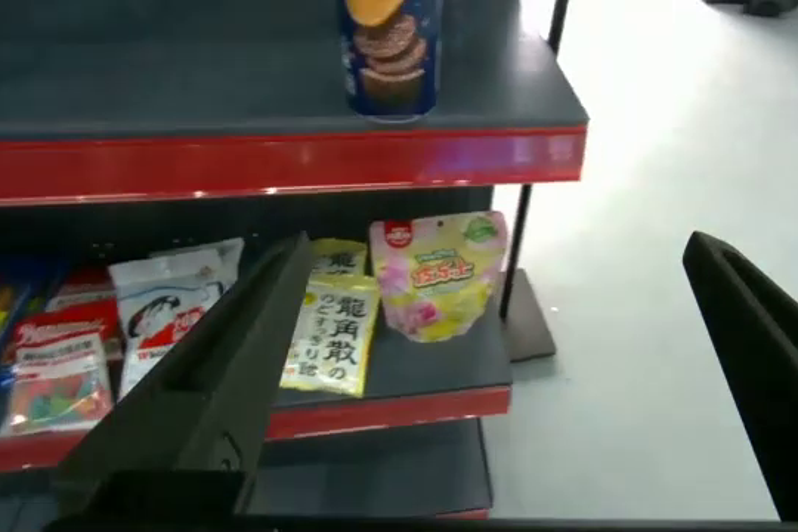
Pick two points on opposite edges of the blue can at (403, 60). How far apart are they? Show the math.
True size ≈ 6.1 cm
Edges: (343, 60), (438, 60)
Apparent size = 438 - 343 = 95 px
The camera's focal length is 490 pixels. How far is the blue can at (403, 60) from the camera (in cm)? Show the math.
Distance from the camera = focal length · true size / apparent size = 490 · 6.1 / 95 = 31.5 cm
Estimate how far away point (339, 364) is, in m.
0.669
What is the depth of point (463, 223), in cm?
60.3
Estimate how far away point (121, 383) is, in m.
0.633
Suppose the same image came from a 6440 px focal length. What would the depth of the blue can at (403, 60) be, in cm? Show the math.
Distance from the camera = focal length · true size / apparent size = 6440 · 6.1 / 95 = 413.5 cm
